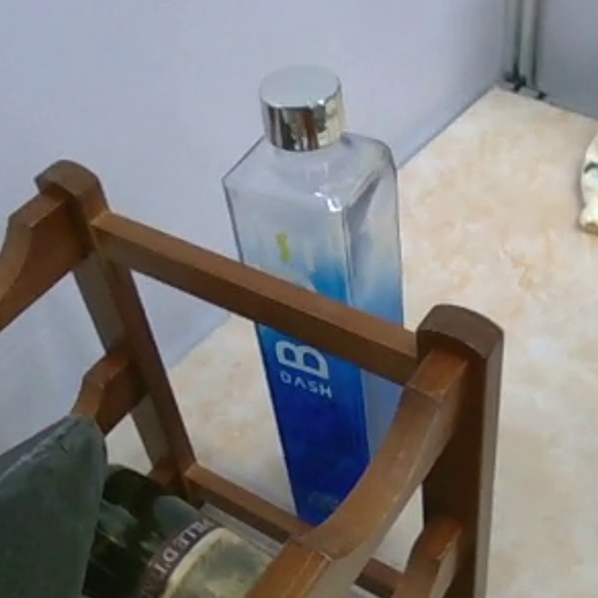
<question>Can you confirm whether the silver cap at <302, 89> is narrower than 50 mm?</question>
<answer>yes</answer>
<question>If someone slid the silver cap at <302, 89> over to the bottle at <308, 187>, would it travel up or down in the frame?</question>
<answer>down</answer>
